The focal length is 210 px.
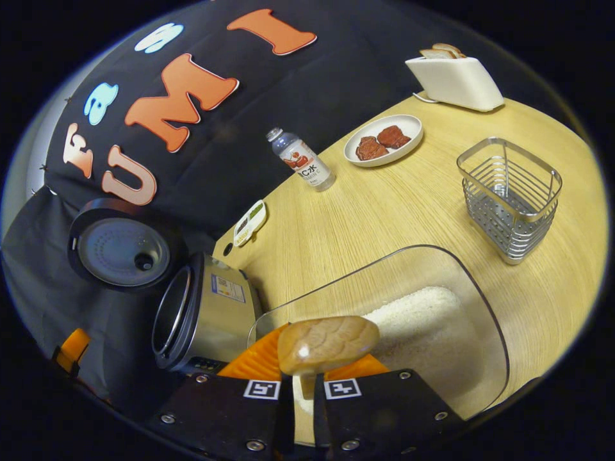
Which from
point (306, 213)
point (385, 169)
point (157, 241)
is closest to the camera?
point (157, 241)

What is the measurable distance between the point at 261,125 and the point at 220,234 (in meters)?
0.583

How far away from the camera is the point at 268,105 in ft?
1.768

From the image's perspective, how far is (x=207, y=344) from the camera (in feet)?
0.669

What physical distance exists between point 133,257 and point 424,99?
33.68 inches

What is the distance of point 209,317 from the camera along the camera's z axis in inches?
8.71

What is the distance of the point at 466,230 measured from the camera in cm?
19.8

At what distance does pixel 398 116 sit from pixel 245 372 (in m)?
0.581

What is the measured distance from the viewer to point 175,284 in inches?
13.32

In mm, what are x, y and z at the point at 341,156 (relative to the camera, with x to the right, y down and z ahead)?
(96, -236, 541)

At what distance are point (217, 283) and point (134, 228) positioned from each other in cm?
19.4

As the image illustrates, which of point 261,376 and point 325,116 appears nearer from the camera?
point 261,376

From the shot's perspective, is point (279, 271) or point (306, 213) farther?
point (306, 213)

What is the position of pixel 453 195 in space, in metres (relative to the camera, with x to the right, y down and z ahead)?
(0.208, -0.057, 0.237)

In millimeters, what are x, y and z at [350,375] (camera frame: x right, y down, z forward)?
(21, 78, 74)

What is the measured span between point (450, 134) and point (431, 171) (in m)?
0.131

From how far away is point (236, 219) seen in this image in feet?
2.805

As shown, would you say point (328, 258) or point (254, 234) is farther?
point (254, 234)

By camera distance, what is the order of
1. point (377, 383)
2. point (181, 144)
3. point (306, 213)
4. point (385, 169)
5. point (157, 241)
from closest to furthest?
point (377, 383)
point (157, 241)
point (385, 169)
point (306, 213)
point (181, 144)

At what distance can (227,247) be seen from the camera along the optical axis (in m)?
0.734

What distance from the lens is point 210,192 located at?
0.736 m

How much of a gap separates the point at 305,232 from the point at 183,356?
0.348m

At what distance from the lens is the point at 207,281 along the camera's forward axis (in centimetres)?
26.5
